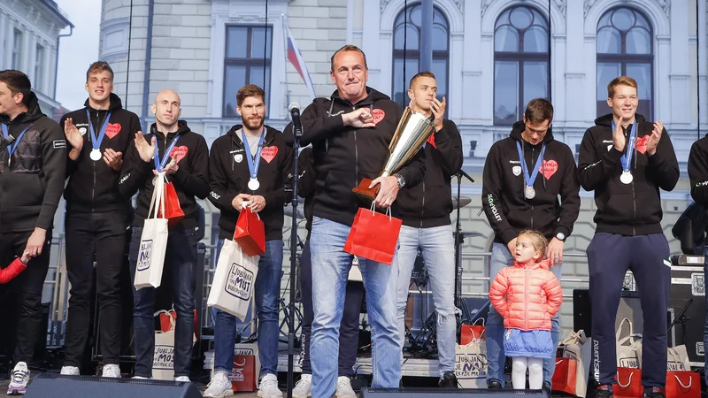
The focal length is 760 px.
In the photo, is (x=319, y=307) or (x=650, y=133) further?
(x=650, y=133)

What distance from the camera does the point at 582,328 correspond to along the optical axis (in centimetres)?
499

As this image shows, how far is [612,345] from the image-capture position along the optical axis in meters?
4.21

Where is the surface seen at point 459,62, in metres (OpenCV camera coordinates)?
(1.32, -1.71, 9.52)

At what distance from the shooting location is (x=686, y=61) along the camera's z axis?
9133mm

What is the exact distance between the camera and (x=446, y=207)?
14.5 ft

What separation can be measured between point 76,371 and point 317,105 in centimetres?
220

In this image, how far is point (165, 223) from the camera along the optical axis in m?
4.14

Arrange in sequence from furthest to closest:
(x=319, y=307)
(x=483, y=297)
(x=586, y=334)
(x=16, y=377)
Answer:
(x=483, y=297) > (x=586, y=334) > (x=16, y=377) > (x=319, y=307)

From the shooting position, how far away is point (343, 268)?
339 cm

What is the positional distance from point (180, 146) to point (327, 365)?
6.14ft

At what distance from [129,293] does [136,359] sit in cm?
84

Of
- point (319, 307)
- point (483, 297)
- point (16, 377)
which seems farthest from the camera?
point (483, 297)

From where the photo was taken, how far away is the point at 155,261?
408 cm

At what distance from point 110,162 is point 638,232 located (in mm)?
3012

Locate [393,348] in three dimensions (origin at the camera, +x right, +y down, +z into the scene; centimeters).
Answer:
(17, 65, 334)

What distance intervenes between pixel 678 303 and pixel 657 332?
4.36 feet

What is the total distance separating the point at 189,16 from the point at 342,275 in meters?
5.41

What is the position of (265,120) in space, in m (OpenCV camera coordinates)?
(-0.93, -0.83, 8.06)

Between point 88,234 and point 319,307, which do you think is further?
point 88,234

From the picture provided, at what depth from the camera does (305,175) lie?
4141mm

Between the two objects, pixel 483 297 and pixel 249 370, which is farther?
pixel 483 297

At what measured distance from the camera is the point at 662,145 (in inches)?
168
